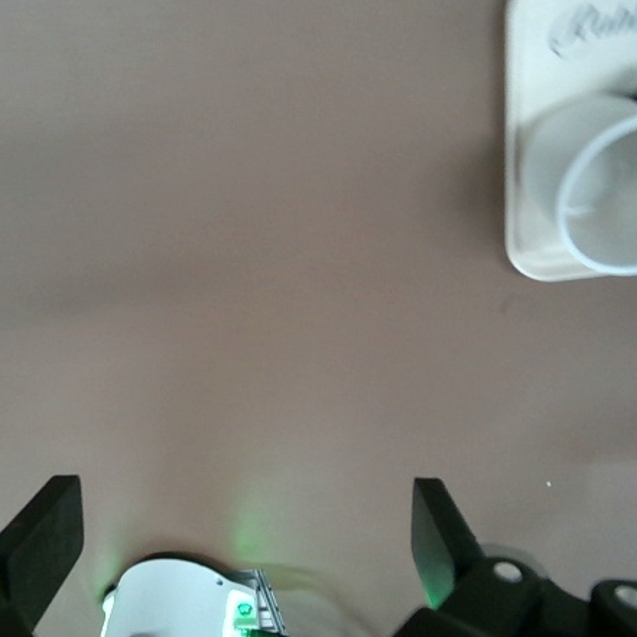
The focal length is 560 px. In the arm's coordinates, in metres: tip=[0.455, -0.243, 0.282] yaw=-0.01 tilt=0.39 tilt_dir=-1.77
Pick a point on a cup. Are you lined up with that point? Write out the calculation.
Cup: at (631, 178)
Where the gripper would land: (294, 205)
Error right in the picture ≈ 0.236 m
Error up in the picture ≈ 0.023 m
Picture right, in the arm's axes = (cos(yaw), sin(yaw)) = (cos(-0.01), sin(-0.01)) = (1.000, -0.010)
Picture up, in the arm's axes = (-sin(yaw), cos(yaw)) = (0.010, 1.000)
Move = error right × picture right + error up × picture up = 0.236 × (1.000, -0.010) + 0.023 × (0.010, 1.000) = (0.236, 0.021) m
Target = tip + move = (0.455, -0.243) + (0.236, 0.021) = (0.691, -0.222) m
Distance to move = √(0.236² + 0.021²) = 0.237 m
Lined up (within 0.02 m)? 0.237 ≥ 0.02, so no
